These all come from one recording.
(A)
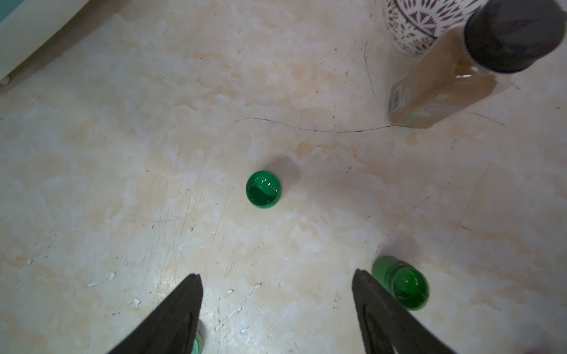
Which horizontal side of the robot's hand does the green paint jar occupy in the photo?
Right
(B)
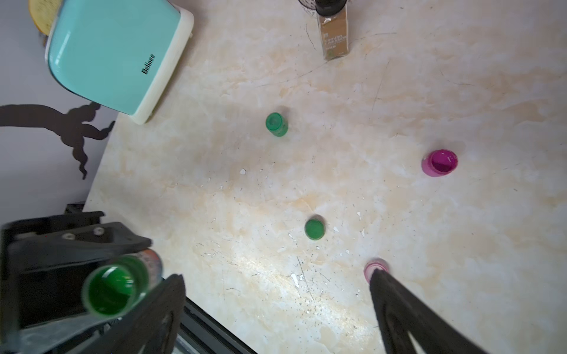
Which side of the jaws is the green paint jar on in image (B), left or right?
Left
